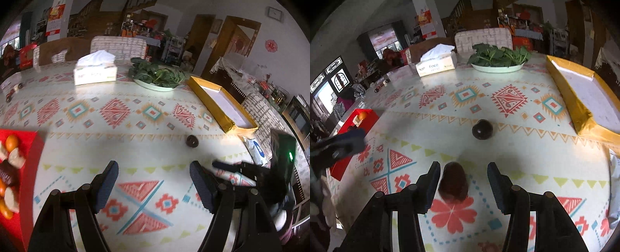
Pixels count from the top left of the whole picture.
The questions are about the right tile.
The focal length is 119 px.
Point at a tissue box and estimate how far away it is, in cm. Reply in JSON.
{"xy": [435, 66], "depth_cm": 34.7}
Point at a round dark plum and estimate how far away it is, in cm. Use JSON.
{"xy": [482, 129], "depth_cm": 14.5}
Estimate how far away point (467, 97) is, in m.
0.23
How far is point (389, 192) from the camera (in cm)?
13.5
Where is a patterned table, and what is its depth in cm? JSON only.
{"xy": [504, 147], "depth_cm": 14.5}
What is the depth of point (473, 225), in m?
0.10
